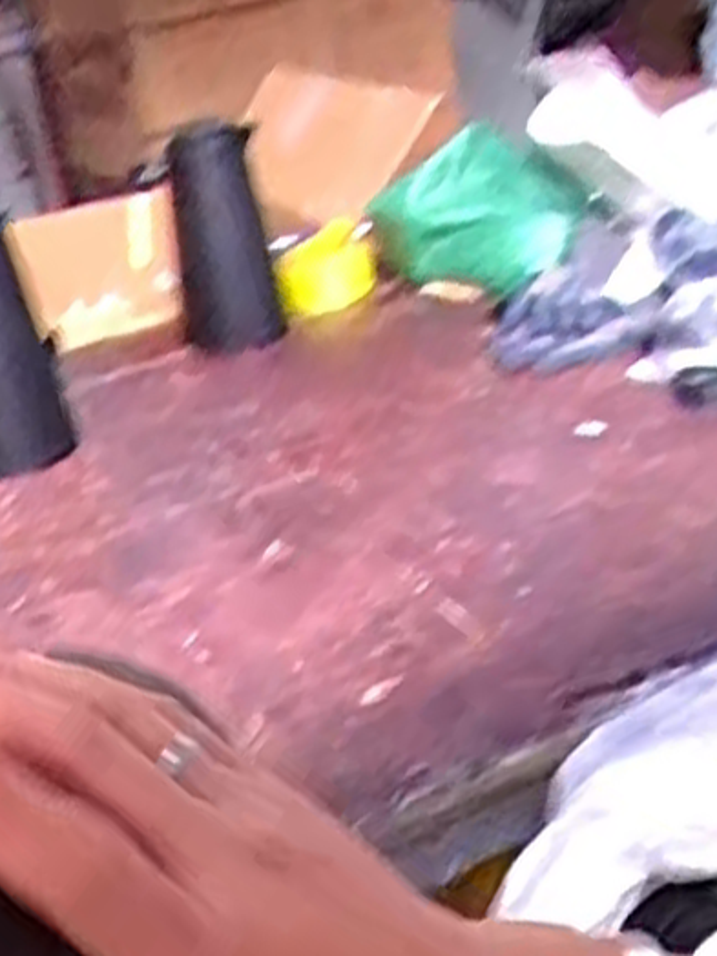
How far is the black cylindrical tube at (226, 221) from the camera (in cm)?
157.0
